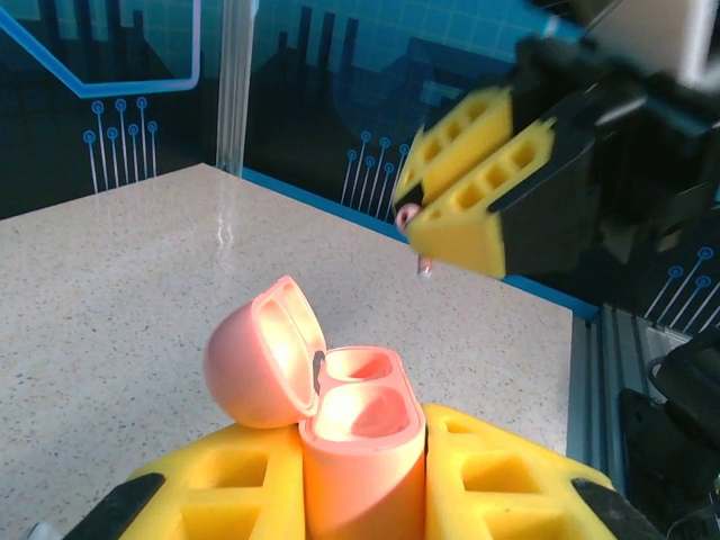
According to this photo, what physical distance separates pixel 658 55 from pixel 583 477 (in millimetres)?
153

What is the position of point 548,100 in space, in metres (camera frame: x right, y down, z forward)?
(0.076, -0.068, 0.174)

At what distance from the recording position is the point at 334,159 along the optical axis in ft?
2.611

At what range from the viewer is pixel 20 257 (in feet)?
1.619

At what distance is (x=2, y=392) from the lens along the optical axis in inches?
13.71

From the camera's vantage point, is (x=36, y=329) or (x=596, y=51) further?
(x=36, y=329)

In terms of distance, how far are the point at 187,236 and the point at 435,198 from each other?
19.60 inches

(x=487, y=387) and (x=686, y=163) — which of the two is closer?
(x=686, y=163)

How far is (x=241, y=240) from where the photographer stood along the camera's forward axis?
626 mm

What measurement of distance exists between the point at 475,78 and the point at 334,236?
315 millimetres

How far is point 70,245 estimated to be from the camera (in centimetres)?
53.1

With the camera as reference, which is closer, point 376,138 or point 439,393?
point 439,393

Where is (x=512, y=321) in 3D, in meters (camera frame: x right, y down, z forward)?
(0.206, 0.070, 0.591)

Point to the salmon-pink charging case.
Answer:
(358, 433)

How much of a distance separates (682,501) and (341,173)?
64.9 cm

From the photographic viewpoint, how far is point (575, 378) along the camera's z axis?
1.788 ft

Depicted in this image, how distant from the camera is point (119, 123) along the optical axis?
0.648 metres

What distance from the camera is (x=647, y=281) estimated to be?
64.7 cm
